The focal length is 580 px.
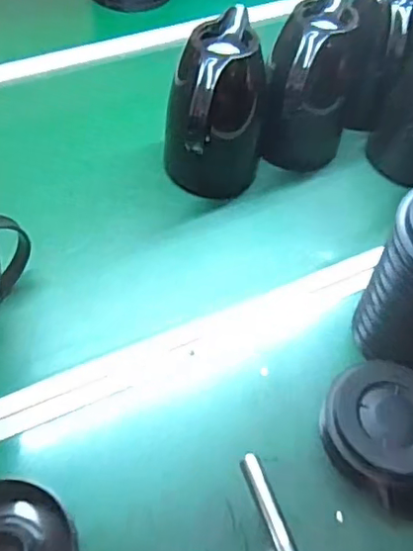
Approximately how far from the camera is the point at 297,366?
63.0 cm

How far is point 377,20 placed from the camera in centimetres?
77.1

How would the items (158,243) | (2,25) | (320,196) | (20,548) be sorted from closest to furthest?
(20,548), (158,243), (320,196), (2,25)

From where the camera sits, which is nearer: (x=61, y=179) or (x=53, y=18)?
(x=61, y=179)

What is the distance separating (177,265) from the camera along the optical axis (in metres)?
0.691

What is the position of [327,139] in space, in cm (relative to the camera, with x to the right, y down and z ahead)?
(16.3, -18.3, 78.3)

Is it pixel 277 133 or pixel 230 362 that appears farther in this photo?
pixel 277 133

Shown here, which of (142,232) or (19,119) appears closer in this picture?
(142,232)

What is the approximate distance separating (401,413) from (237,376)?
165 millimetres

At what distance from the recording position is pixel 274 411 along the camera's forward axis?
601mm

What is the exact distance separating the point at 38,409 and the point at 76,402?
0.128 feet

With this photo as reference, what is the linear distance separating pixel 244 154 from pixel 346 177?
16.7 cm

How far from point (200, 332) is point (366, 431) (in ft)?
0.655

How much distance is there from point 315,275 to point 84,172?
0.328 meters

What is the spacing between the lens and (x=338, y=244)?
0.723 meters

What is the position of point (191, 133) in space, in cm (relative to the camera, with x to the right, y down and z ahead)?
(-1.7, -15.9, 64.1)

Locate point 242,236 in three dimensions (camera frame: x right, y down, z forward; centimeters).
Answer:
(4.5, -4.8, 71.8)

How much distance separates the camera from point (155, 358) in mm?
620

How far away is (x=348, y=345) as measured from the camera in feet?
2.151

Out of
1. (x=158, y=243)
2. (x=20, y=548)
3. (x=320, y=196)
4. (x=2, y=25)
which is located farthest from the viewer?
(x=2, y=25)

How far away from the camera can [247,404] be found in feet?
1.980

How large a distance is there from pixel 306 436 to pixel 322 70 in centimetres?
44.5

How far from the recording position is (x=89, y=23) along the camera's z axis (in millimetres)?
1084
